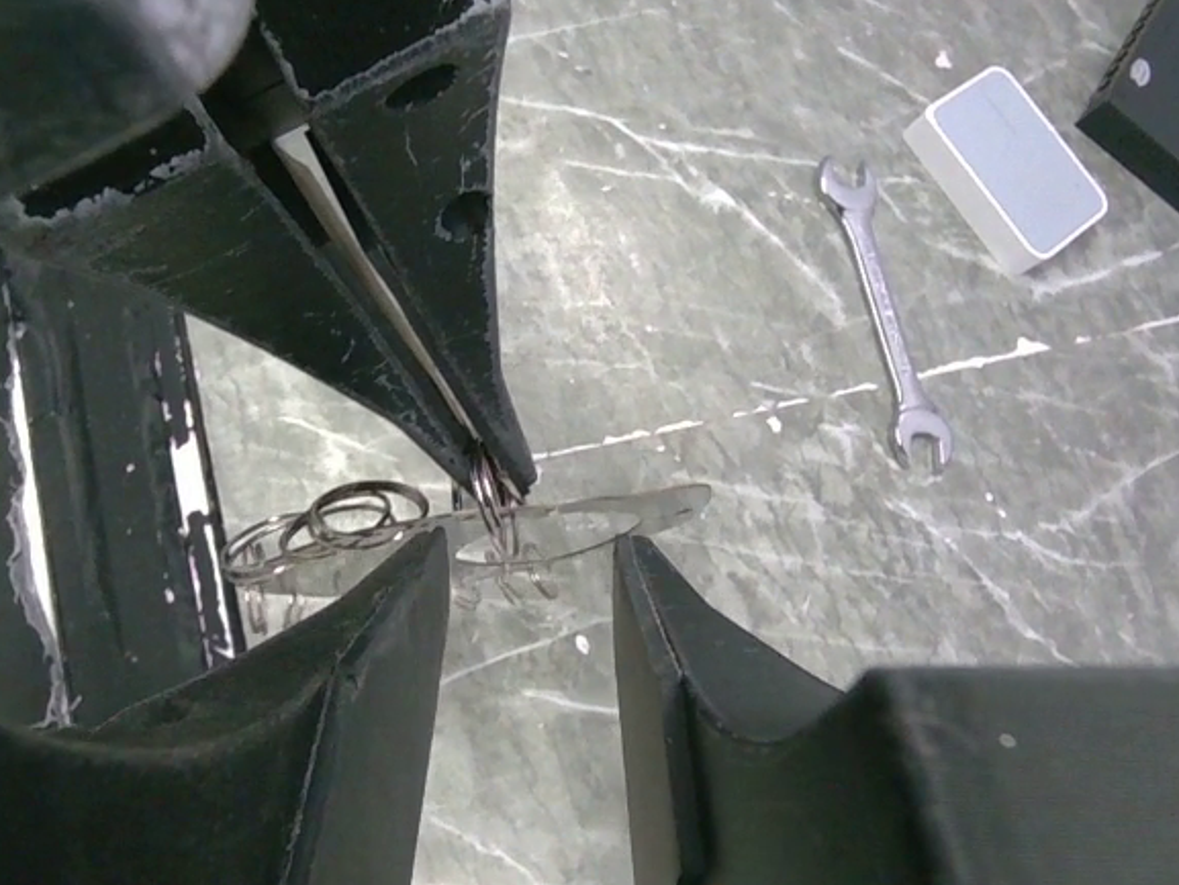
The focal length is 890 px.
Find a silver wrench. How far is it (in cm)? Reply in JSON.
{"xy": [920, 424], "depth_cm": 44.5}
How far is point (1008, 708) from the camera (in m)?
0.03
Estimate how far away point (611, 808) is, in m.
0.37
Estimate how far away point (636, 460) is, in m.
0.41
